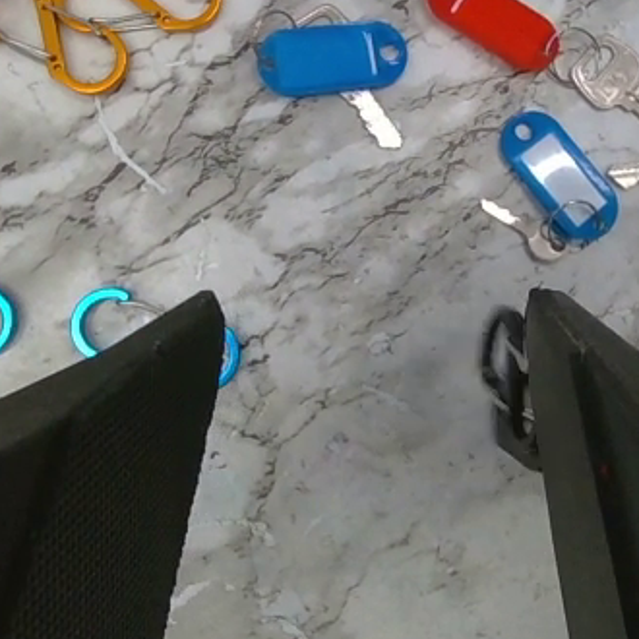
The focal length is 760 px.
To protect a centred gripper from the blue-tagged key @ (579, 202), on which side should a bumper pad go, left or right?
right
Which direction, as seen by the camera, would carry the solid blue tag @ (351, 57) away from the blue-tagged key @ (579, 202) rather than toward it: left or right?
left
